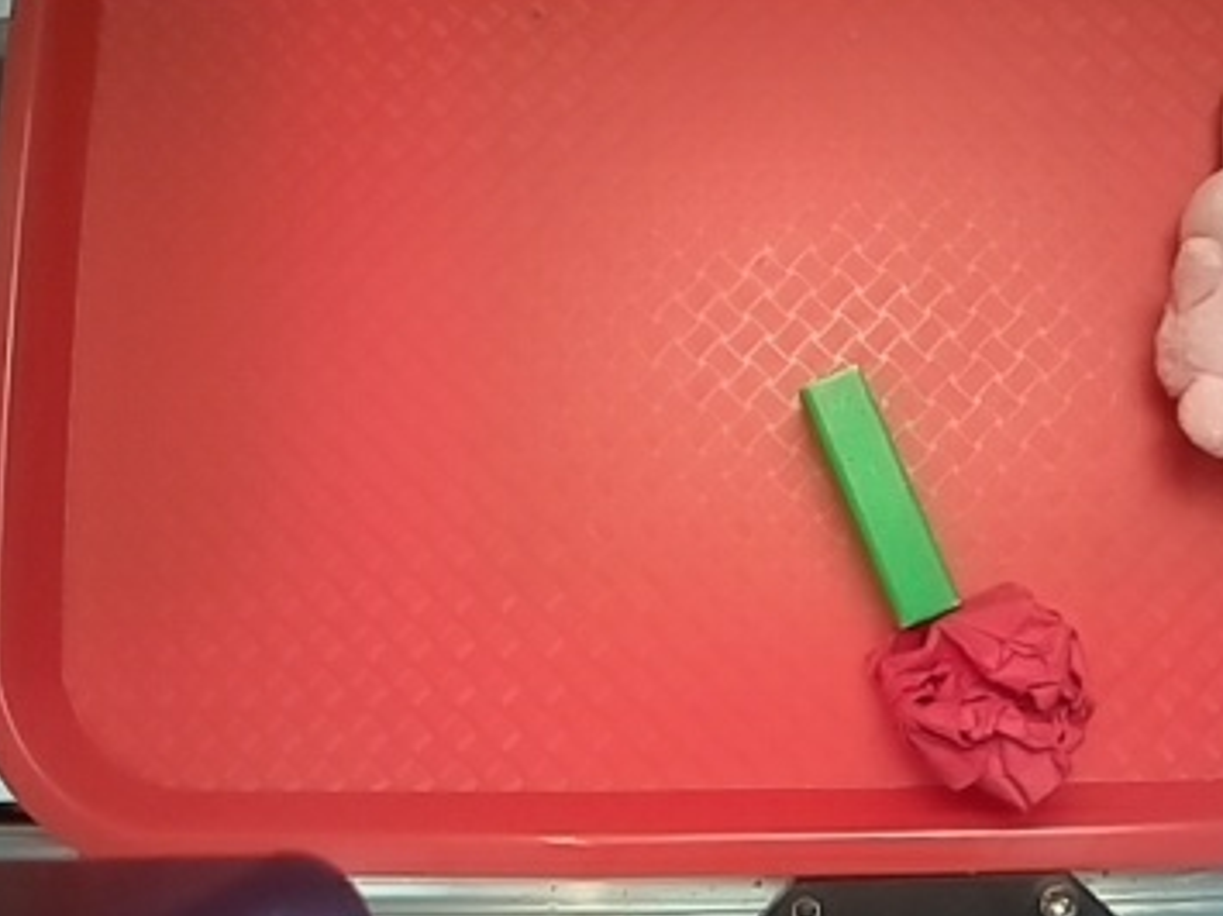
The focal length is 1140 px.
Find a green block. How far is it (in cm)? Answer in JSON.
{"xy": [876, 497], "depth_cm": 27.5}
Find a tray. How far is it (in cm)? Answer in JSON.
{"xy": [425, 370], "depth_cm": 30.9}
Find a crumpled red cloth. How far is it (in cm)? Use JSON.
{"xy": [983, 693], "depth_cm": 26.4}
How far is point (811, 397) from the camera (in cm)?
27.8
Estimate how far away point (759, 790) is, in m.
0.29
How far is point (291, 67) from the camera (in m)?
0.32
